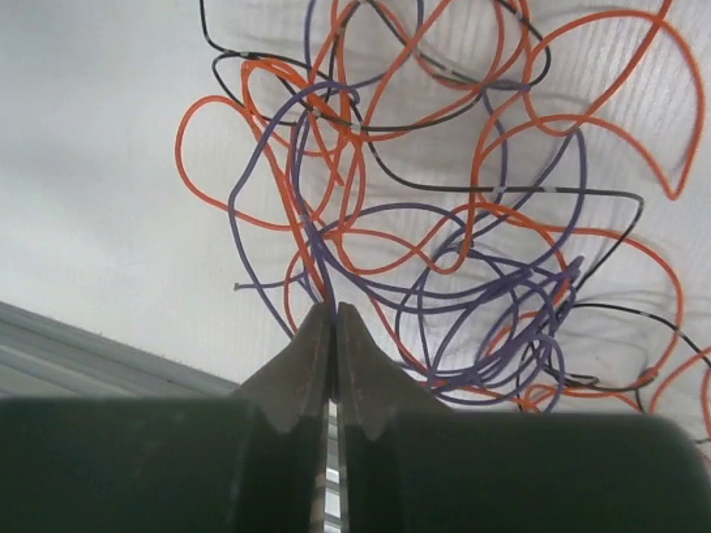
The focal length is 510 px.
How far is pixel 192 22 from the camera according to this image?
0.702ft

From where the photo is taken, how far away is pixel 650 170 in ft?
0.636

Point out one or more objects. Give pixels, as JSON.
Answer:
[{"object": "purple cable", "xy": [315, 245]}]

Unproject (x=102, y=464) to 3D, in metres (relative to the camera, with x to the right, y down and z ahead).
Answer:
(-0.016, 0.012, 0.031)

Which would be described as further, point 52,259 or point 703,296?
point 52,259

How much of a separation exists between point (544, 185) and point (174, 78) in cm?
16.8

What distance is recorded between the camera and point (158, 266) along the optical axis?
27.4 cm

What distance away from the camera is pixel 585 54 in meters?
0.185

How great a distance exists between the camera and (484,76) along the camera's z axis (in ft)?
0.639

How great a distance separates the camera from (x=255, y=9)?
0.677 ft

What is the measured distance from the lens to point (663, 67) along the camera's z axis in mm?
181

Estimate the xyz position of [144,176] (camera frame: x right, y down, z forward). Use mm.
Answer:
(-106, -46, 251)

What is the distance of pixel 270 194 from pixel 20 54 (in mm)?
144

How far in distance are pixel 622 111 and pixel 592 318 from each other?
3.44 inches

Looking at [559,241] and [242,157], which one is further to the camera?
[242,157]

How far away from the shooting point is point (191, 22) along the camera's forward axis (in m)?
0.214

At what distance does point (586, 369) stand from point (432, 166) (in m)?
0.117

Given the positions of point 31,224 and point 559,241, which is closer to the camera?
point 559,241
